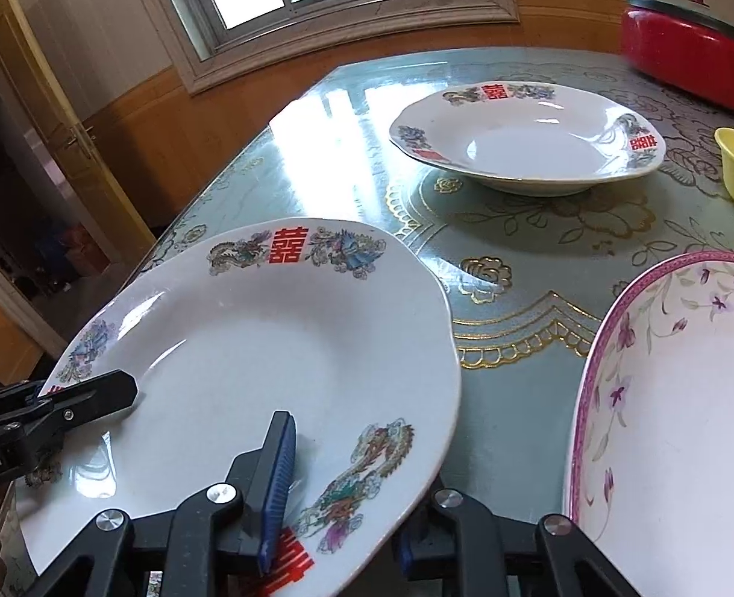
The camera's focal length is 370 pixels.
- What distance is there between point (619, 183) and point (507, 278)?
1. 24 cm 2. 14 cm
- 2
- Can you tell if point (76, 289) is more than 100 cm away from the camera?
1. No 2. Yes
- 2
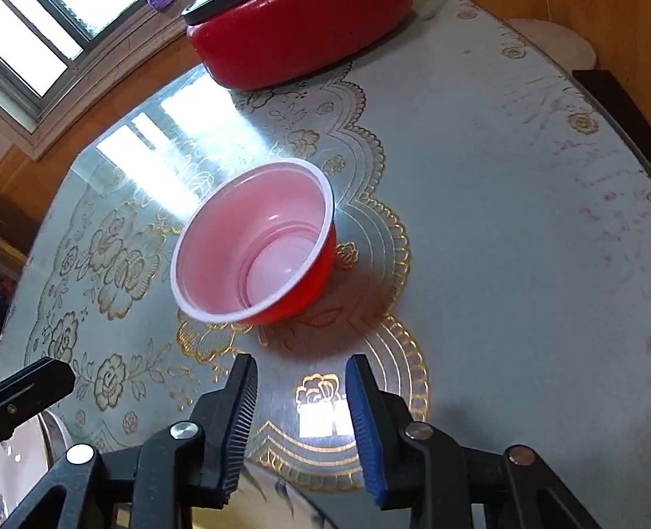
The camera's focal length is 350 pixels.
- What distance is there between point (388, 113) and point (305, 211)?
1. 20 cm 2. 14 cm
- 2
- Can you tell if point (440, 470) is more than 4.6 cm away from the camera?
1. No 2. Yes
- 2
